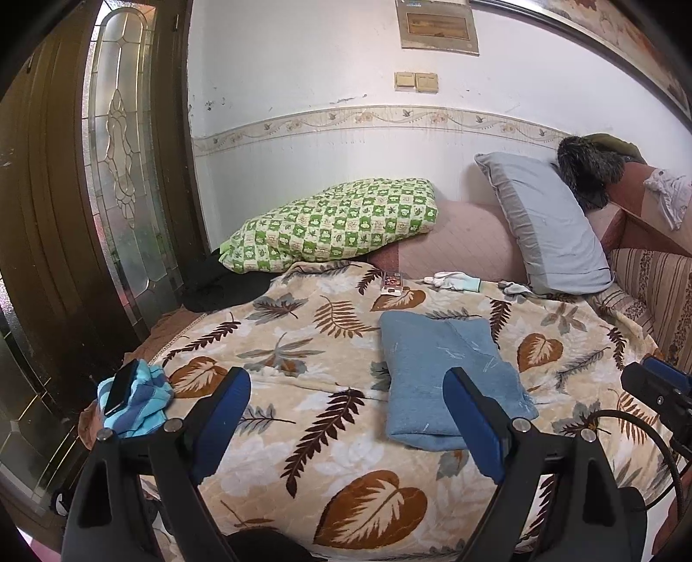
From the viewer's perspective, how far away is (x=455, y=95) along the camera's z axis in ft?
2.709

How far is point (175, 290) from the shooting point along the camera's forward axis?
1.069 m

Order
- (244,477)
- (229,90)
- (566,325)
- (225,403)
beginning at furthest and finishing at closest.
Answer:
(229,90) → (566,325) → (244,477) → (225,403)

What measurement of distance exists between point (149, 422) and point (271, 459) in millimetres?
230

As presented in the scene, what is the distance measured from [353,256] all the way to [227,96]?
41.35 inches

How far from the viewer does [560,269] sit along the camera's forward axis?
1.971 ft

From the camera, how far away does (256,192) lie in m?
1.197

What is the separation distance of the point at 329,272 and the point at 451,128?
769 millimetres

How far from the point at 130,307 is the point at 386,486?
42.17 inches

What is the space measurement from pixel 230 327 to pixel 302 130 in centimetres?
87.8

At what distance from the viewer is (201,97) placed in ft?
3.215

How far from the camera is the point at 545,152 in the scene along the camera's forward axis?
0.816 m

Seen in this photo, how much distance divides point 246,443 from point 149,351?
0.390 m

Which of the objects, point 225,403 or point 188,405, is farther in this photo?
point 188,405

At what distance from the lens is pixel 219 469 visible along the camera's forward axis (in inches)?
11.45

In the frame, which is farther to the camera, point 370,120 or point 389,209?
point 370,120

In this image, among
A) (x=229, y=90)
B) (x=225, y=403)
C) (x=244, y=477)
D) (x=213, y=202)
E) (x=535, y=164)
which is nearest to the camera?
(x=225, y=403)

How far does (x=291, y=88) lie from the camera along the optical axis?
937 mm

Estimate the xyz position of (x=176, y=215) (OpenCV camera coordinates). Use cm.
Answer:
(-79.3, -32.2, 103.9)

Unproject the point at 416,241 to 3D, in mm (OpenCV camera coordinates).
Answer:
(223, -125, 820)

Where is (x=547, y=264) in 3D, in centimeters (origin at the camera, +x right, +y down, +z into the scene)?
(58.7, -5.9, 61.3)

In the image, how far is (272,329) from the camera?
24.00 inches

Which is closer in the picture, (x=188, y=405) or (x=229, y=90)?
(x=188, y=405)
